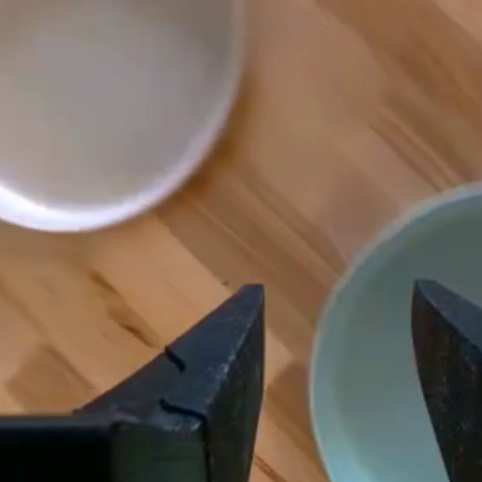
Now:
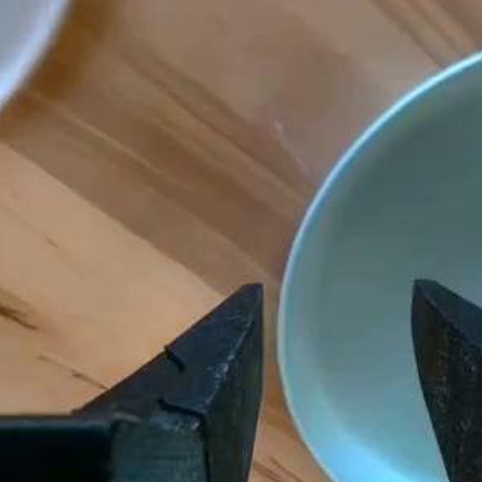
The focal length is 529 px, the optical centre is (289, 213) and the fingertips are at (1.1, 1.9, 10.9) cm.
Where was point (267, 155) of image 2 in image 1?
[323, 249]
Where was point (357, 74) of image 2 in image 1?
[388, 200]
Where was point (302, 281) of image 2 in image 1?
[335, 335]
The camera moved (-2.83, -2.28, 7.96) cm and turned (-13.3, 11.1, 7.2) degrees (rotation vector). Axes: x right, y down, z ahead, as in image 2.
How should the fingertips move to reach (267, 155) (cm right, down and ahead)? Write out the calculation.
Match in image 1: (323, 249)
Lens distortion: small
Corrected for the turn = (323, 249) rotated by (13.3, -11.1, -7.2) degrees = (216, 127)
Parallax in x = 216 - 267 = -51 px
Pixels from centre = 216 - 289 = -73 px
Depth = (focal length × move right - pixels from centre × move ahead) / parallax = (529 × (-2.83) - (-73) × 7.96) / (-51) = (-1497.07 - (-581.08)) / (-51) = -915.99 / (-51) = 18.0 cm
Right of the camera = (x - centre x) × depth / focal length = (267 - 289) × 18.0 / 529 = -0.7 cm
Down from the camera = (y - centre y) × depth / focal length = (155 - 213) × 18.0 / 529 = -2.0 cm
From the fingertips = (right, down, depth) - fingertips = (-0.7, -2.0, 18.0) - (1.1, 1.9, 10.9) = (-1.8, -3.9, 7.1) cm
Is that point where the fingertips would close? no
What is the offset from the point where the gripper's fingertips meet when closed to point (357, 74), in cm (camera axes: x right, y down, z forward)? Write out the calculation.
Match in image 1: (388, 200)
Lens distortion: small
Corrected for the turn = (388, 200) rotated by (13.3, -11.1, -7.2) degrees = (276, 69)
Parallax in x = 276 - 357 = -81 px
Pixels from centre = 276 - 289 = -13 px
Depth = (focal length × move right - pixels from centre × move ahead) / parallax = (529 × (-2.83) - (-13) × 7.96) / (-81) = (-1497.07 - (-103.48)) / (-81) = -1393.59 / (-81) = 17.2 cm
Right of the camera = (x - centre x) × depth / focal length = (357 - 289) × 17.2 / 529 = 2.2 cm
Down from the camera = (y - centre y) × depth / focal length = (74 - 213) × 17.2 / 529 = -4.5 cm
From the fingertips = (right, down, depth) - fingertips = (2.2, -4.5, 17.2) - (1.1, 1.9, 10.9) = (1.1, -6.4, 6.3) cm
Is that point where the fingertips would close? no
